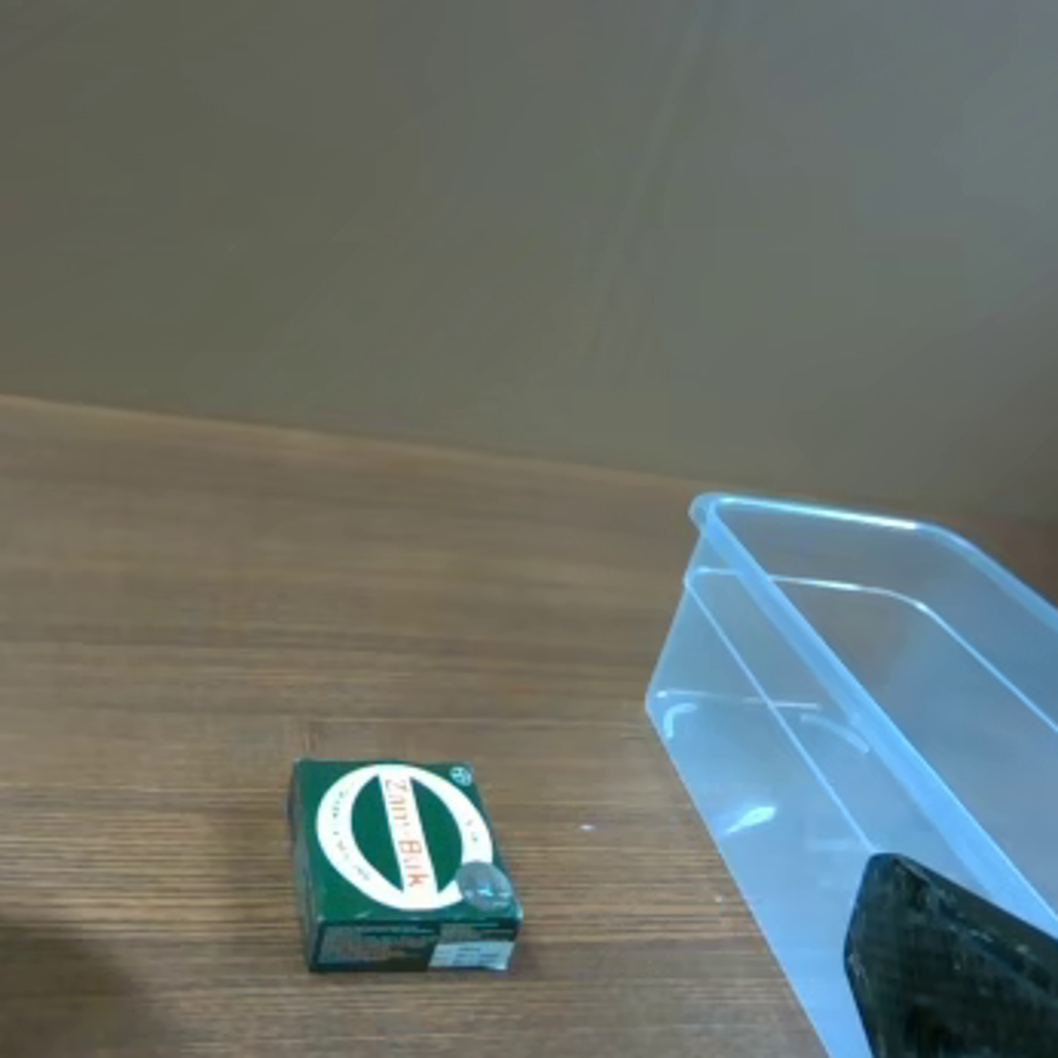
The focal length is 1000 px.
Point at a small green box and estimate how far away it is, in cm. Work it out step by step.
Pixel: (408, 900)
Edge pixels: (403, 764), (407, 969)
Size in the image = √((407 − 403)² + (969 − 764)²) = 205 px
Physical size ≈ 6.4 cm
Distance = focal length × physical size / size in the image = 1000 × 6.4 / 205 = 31.2 cm
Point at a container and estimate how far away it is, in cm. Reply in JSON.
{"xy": [1032, 805], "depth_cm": 37.6}
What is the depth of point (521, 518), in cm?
58.0
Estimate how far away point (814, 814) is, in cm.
31.4
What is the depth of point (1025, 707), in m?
0.383
